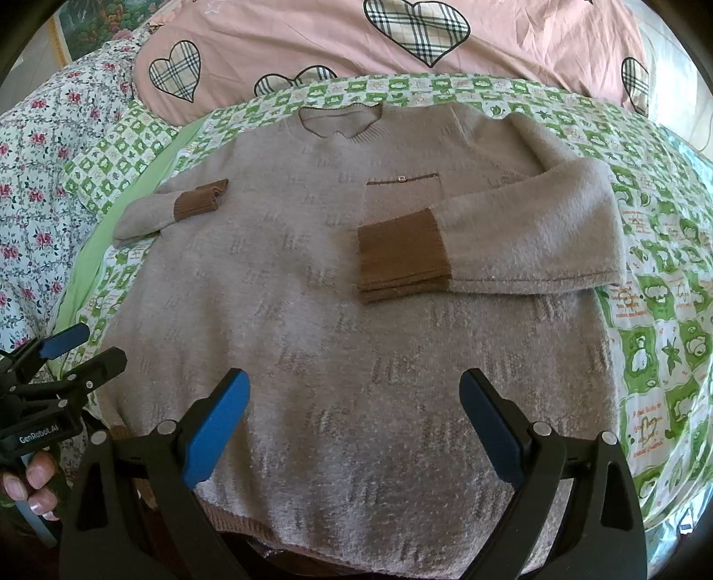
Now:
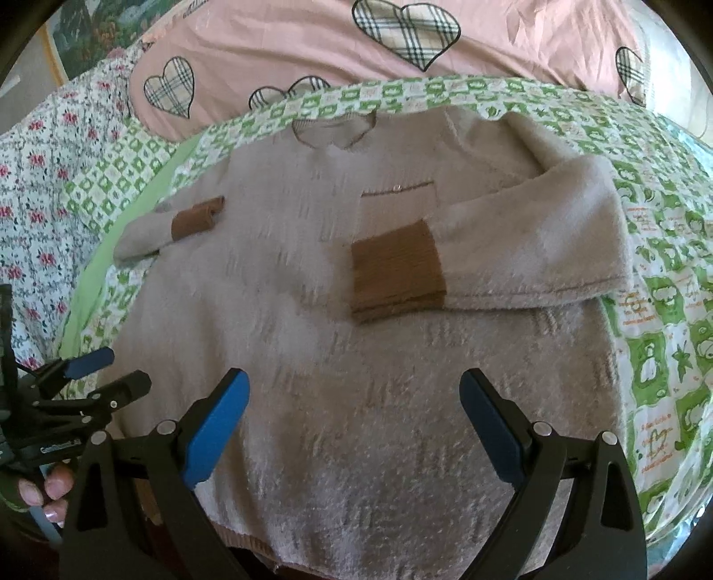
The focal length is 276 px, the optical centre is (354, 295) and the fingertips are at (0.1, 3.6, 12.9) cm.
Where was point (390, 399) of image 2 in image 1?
[396, 376]
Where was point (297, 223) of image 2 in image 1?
[303, 208]
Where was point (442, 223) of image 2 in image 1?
[447, 213]
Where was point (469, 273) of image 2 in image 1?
[473, 259]
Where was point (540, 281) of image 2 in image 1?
[540, 270]
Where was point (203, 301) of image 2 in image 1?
[206, 281]
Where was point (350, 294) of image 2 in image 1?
[356, 276]
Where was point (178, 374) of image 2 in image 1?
[179, 354]
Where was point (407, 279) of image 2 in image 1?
[413, 263]
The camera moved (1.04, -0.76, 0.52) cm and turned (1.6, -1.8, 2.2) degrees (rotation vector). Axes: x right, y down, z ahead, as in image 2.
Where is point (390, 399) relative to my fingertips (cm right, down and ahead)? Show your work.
Match in image 1: (396, 376)
Lens distortion: small
Corrected for the turn = (396, 376) rotated by (-1.6, 1.8, -2.2) degrees = (409, 383)
Disparity in x = 409 - 390 = 19 px
Pixels from centre = 409 - 354 = 55 px
Depth = (focal length * move right - pixels from centre * move ahead) / disparity = (276 * 1.04 - 55 * 0.52) / 19 = (287.04 - 28.6) / 19 = 258.44 / 19 = 13.6 cm
Right of the camera: about 1.9 cm
Down from the camera: about 5.4 cm
From the fingertips = (right, down, depth) - fingertips = (1.9, 5.4, 13.6) - (0.1, 3.6, 12.9) = (1.8, 1.8, 0.7) cm
Would the fingertips close on that exact spot? no
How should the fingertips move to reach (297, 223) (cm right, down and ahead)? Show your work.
Match in image 1: (303, 208)
Lens distortion: small
Corrected for the turn = (303, 208) rotated by (-1.6, 1.8, -2.2) degrees = (309, 219)
Disparity in x = 309 - 297 = 12 px
Pixels from centre = 309 - 354 = -45 px
Depth = (focal length * move right - pixels from centre * move ahead) / disparity = (276 * 1.04 - (-45) * 0.52) / 12 = (287.04 - (-23.4)) / 12 = 310.44 / 12 = 25.9 cm
Right of the camera: about -5.6 cm
Down from the camera: about -7.0 cm
From the fingertips = (right, down, depth) - fingertips = (-5.6, -7.0, 25.9) - (0.1, 3.6, 12.9) = (-5.7, -10.6, 13.0) cm
Would the fingertips close on that exact spot? no
